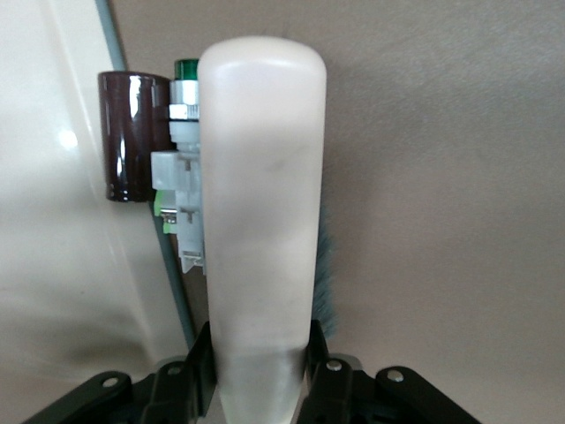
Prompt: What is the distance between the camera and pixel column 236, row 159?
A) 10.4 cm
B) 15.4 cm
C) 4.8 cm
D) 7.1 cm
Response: A

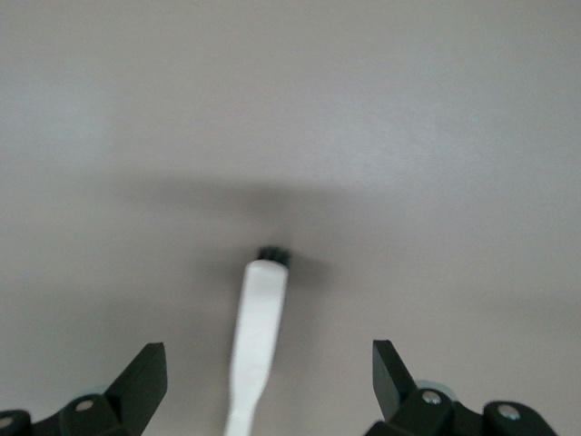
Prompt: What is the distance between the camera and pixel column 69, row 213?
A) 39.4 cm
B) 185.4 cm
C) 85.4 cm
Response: A

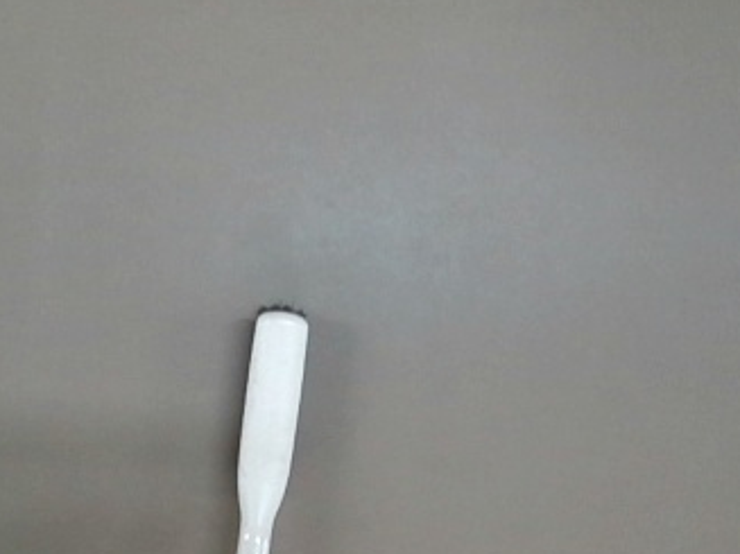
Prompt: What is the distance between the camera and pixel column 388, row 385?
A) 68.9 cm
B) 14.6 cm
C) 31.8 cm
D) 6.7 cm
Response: A

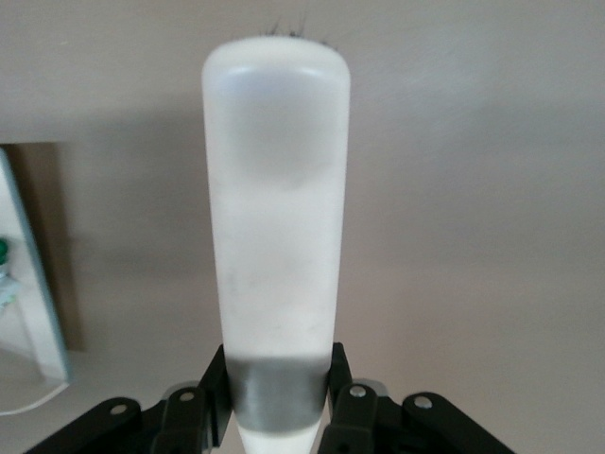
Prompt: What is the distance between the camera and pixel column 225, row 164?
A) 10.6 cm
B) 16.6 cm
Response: A

